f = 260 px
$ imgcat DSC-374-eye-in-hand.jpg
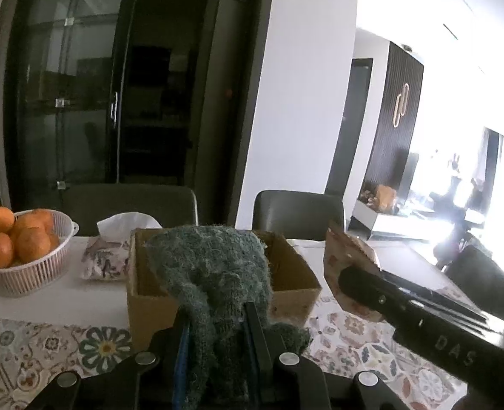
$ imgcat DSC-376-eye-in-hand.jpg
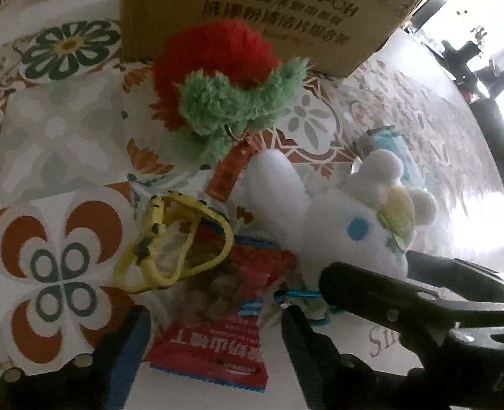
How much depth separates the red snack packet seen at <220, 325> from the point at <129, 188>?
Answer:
~0.03 m.
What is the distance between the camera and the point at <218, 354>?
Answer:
~0.11 m.
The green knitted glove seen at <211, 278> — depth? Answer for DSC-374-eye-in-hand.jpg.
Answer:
~0.12 m.
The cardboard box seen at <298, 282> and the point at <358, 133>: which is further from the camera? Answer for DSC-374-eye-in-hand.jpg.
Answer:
The point at <358, 133>.
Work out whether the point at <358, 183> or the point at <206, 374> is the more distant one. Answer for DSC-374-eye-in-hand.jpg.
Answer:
The point at <358, 183>.
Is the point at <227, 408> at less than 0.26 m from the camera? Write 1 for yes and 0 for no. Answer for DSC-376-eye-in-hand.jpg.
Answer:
1
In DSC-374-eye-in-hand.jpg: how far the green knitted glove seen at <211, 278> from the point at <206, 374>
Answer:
~0.05 m.
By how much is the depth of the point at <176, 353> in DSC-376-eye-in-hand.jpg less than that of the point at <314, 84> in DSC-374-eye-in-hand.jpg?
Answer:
1.34 m.
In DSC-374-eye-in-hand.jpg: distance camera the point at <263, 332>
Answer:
~0.09 m.
